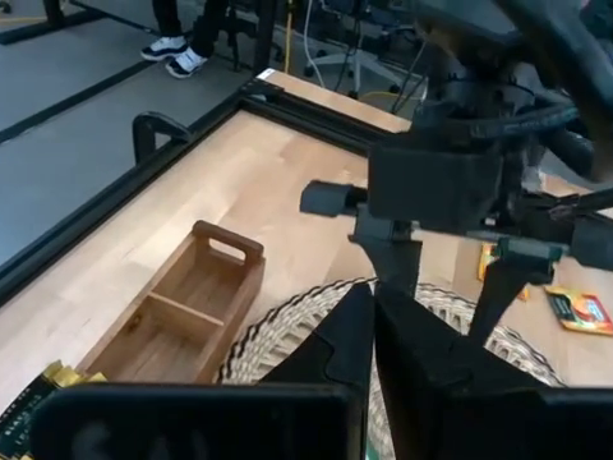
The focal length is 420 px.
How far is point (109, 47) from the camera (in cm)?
236.7
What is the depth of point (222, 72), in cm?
247.3
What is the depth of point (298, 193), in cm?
55.1
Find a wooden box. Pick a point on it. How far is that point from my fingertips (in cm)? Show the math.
Where the fingertips would meet: pixel (362, 306), depth ≈ 11.0 cm
Wooden box: pixel (180, 313), depth ≈ 34.3 cm
Ahead = object depth - fingertip depth = 34.3 - 11.0 = 23.3 cm
Right of the fingertips ≈ -12.9 cm
Down from the fingertips ≈ 4.7 cm
Distance = sqrt(ahead^2 + right^2 + down^2) = sqrt(23.3^2 + (-12.9)^2 + 4.7^2) = 27.0 cm
